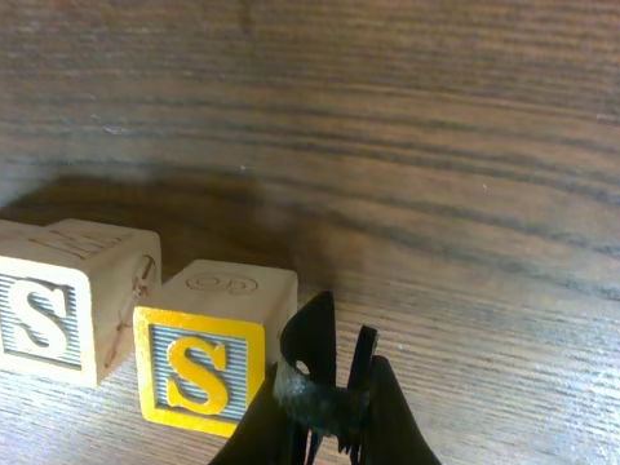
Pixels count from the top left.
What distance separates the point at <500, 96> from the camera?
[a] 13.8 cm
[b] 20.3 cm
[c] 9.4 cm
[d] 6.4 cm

[c]

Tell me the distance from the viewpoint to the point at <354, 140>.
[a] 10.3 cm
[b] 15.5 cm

[a]

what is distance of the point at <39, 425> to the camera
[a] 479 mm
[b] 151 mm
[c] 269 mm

[b]

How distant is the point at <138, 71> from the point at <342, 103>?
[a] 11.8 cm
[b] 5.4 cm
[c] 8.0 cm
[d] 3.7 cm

[b]

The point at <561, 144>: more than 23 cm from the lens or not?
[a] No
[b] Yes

[a]

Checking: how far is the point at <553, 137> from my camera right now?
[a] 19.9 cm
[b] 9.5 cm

[b]

